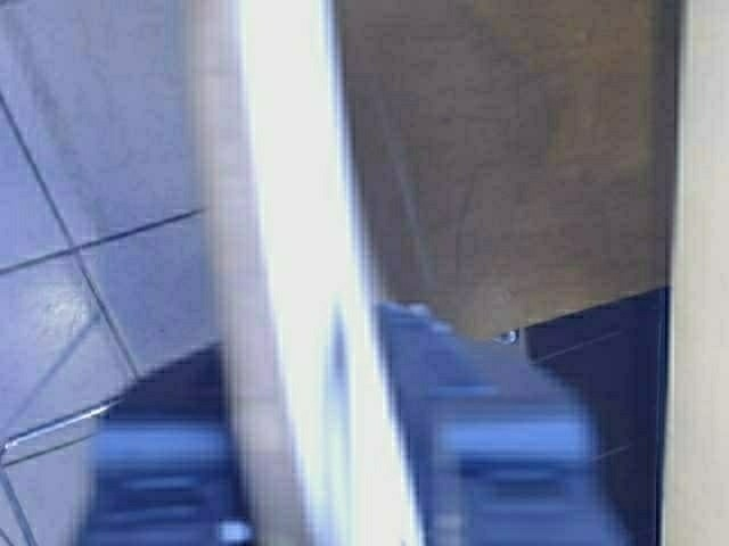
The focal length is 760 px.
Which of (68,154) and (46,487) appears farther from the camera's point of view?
(46,487)

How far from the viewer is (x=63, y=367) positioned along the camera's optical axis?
97.7 centimetres

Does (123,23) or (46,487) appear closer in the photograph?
(123,23)

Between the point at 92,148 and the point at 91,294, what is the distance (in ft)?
0.62

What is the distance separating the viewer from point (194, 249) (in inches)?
36.73

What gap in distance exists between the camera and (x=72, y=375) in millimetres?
987

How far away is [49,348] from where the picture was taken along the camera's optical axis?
0.96 m

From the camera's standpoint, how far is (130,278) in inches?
36.28

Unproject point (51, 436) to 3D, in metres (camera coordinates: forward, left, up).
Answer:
(1.041, 0.441, -0.196)

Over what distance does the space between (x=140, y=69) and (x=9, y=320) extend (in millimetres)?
360

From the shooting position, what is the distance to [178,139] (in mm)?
853

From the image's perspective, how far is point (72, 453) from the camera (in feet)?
3.48

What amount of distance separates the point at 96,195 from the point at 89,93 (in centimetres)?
11.7

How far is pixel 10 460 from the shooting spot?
1.05m

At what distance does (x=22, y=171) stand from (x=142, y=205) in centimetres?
13.3

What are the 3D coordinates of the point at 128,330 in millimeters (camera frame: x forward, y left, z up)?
(958, 308, -44)

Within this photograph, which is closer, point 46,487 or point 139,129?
point 139,129

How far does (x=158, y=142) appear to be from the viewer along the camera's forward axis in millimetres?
844

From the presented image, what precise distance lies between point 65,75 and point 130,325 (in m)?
0.32

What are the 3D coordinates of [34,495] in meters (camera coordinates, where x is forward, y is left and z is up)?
(1.090, 0.487, -0.291)

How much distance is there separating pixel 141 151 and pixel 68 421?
1.367 feet
